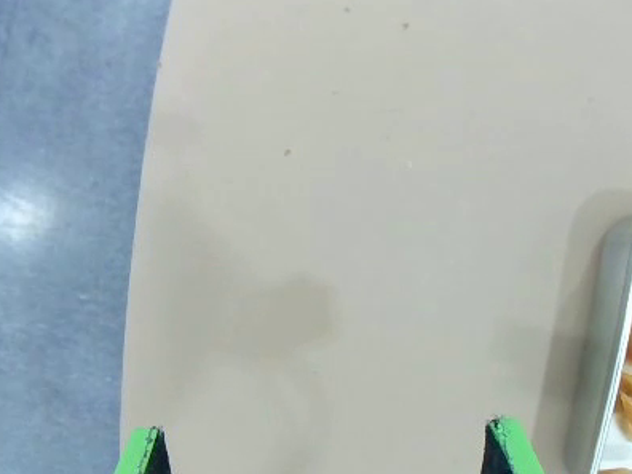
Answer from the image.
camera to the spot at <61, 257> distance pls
1.119 metres.
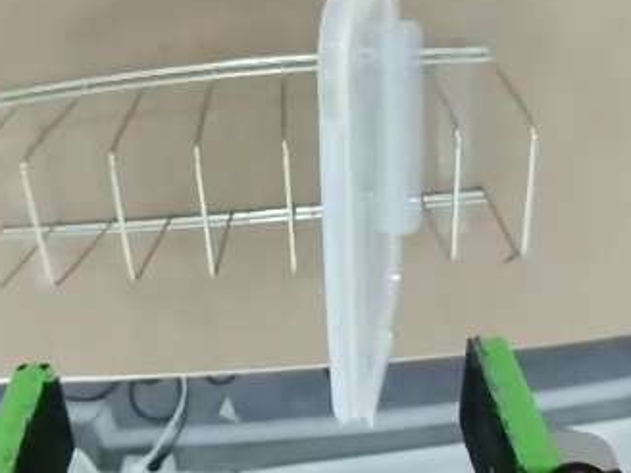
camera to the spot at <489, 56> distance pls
0.368 metres.
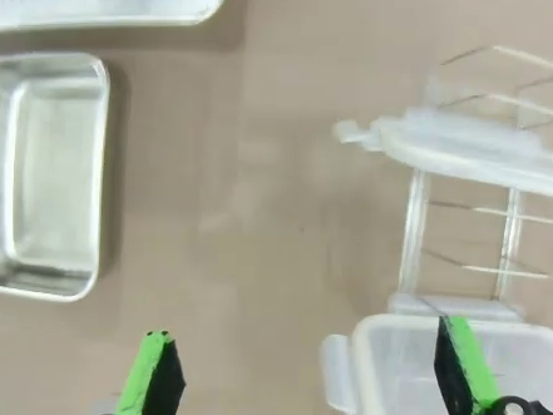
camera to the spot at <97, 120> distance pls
0.361 metres.
